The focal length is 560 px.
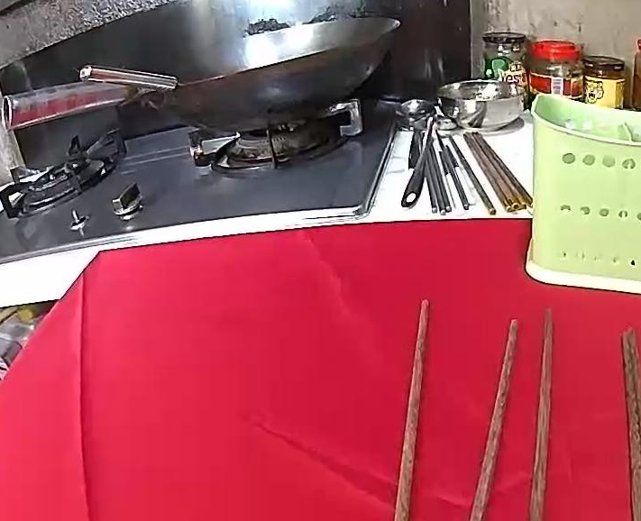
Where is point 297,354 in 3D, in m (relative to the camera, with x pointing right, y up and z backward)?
(-0.017, -0.066, -0.394)

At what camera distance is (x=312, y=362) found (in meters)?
0.38

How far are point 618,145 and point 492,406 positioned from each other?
0.20 metres

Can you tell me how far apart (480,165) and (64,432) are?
0.53 metres

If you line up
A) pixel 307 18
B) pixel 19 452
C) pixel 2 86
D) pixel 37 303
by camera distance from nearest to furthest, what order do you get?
pixel 19 452
pixel 37 303
pixel 307 18
pixel 2 86

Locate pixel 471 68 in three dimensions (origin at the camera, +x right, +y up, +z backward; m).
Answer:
(0.229, 0.324, -0.854)

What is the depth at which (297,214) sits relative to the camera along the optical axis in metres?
0.58

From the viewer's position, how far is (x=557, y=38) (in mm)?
794

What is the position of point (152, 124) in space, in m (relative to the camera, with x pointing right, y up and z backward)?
(-0.328, 0.270, -1.025)

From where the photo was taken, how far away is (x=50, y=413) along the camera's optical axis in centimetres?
39.8

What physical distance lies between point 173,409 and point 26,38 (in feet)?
3.20

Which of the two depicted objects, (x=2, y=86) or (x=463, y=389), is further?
(x=2, y=86)

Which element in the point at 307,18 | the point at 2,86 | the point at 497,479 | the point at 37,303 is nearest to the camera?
the point at 497,479

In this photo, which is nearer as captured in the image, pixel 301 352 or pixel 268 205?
pixel 301 352

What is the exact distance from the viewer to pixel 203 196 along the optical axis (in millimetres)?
679

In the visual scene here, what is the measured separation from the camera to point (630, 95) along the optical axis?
77.8cm

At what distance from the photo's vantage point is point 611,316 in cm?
36.4

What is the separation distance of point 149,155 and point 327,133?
34.0 centimetres

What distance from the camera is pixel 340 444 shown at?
31.5cm

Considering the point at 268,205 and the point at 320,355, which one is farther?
the point at 268,205

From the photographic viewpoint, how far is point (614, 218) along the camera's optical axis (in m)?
0.37

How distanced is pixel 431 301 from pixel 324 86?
13.19 inches

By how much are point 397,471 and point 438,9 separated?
755 millimetres
